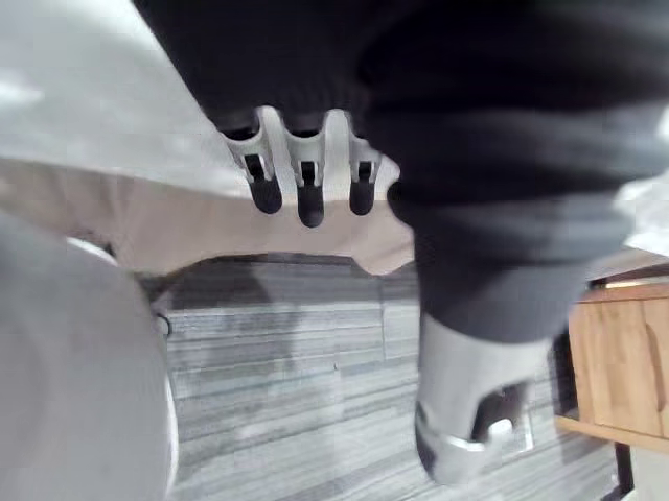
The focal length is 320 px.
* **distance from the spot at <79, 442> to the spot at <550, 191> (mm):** 270
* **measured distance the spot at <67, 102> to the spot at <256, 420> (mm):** 550
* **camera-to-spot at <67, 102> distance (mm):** 139
